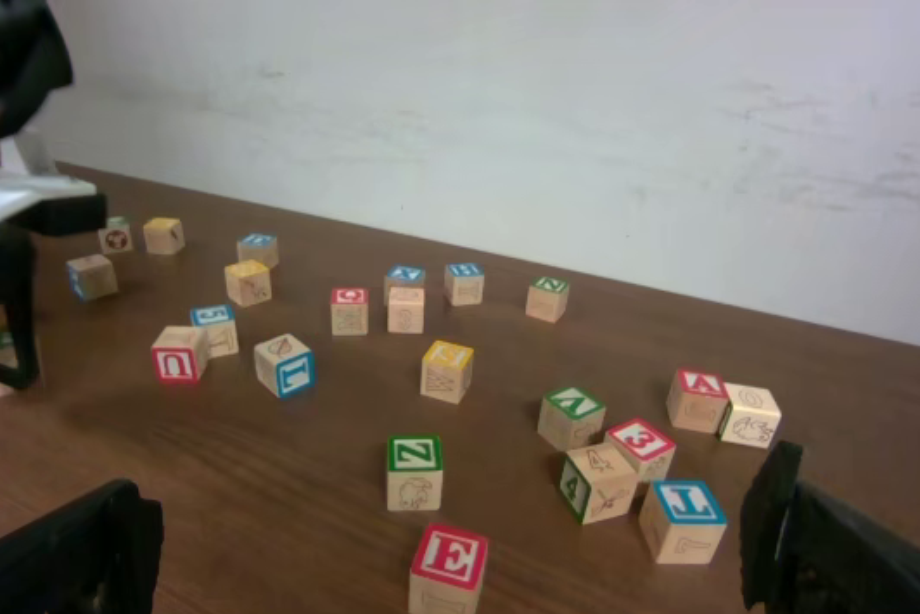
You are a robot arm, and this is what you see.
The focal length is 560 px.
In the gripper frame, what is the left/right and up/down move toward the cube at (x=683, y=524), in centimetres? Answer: Right: 13.1cm, down: 14.6cm
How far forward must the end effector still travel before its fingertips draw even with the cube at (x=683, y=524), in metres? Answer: About 0.141m
